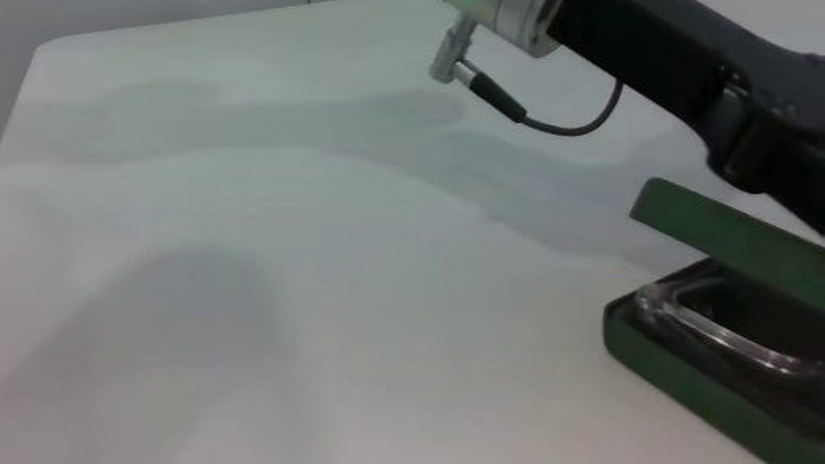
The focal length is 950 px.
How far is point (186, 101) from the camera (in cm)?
62.1
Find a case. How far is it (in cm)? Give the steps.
Position in the image: (699, 370)
Opposite edges: (700, 416), (781, 231)
Size in the image = √((781 - 700)² + (416 - 231)²) = 202 px
Physical size ≈ 6.8 cm
Depth = focal length × physical size / size in the image = 950 × 6.8 / 202 = 32.0 cm
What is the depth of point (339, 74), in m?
0.642
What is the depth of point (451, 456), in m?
0.300
